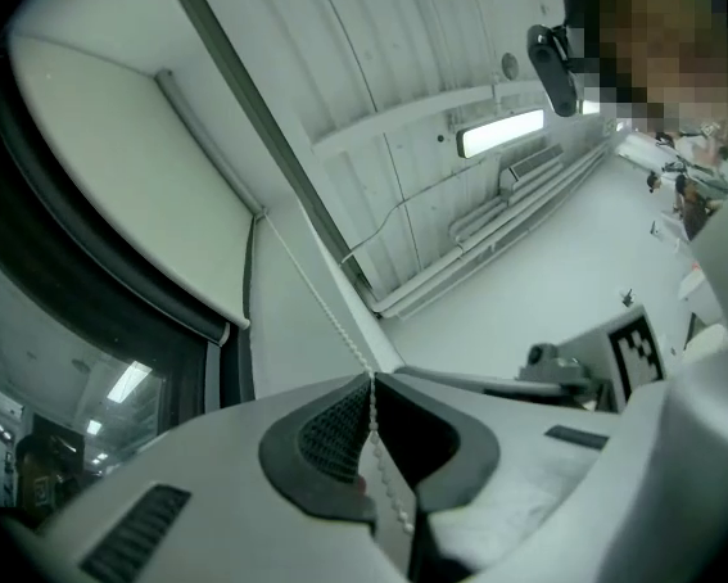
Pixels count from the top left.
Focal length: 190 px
depth of the strip light located at (x=503, y=132)
[m] Round it. Reply in plain English.
Its depth is about 0.9 meters.
Relative to the camera, is point (x=405, y=388) farther off than point (x=288, y=204)? Yes or no?
No
is point (x=487, y=213) more distant from the lens than point (x=450, y=180)
Yes or no?
Yes
Estimate the distance between the camera and point (x=497, y=224). [m] Round it. Reply in plain English.
I'd estimate 1.6 meters.
How far does the camera sit from point (x=419, y=284)? [m] Round it. Reply in plain English.
It's about 1.6 meters away.
